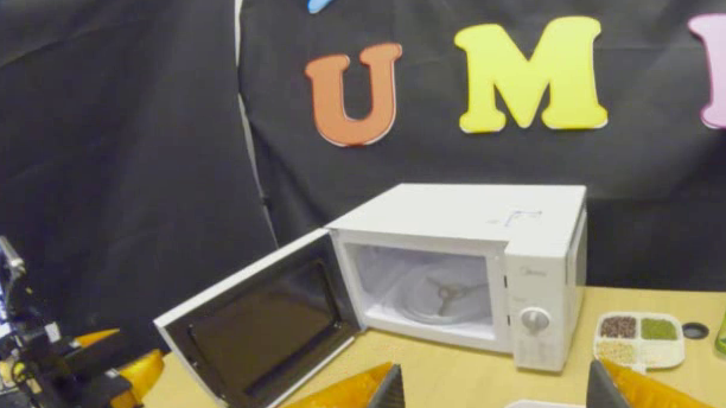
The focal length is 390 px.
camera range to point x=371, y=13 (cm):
93.4
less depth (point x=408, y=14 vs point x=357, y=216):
point x=357, y=216
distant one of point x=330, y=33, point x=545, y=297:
point x=330, y=33
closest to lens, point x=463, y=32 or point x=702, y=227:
point x=702, y=227
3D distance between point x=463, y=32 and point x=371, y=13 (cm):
27.1
